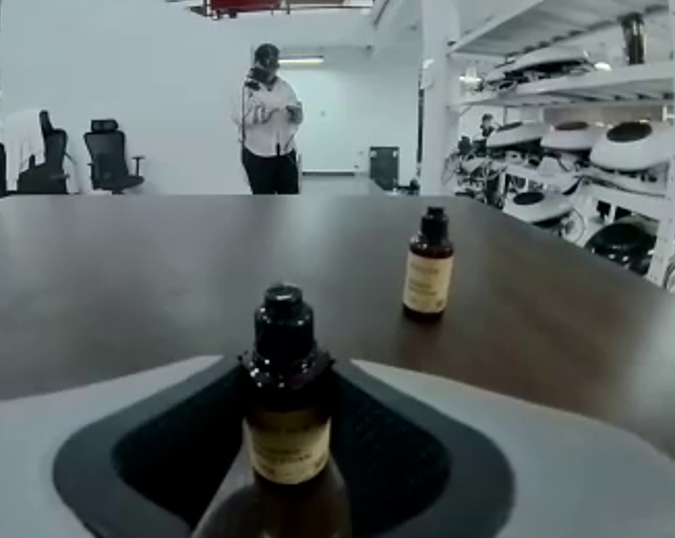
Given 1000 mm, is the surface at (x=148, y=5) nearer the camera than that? nope
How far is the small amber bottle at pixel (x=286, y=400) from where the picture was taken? approximately 99 mm
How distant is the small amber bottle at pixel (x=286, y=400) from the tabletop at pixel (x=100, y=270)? approximately 277 mm
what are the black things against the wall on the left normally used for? they're office chairs, used for sitting on.
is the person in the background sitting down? no, the person is standing up.
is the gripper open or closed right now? partly open, around a bottle
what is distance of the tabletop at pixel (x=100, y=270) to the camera approximately 264 mm
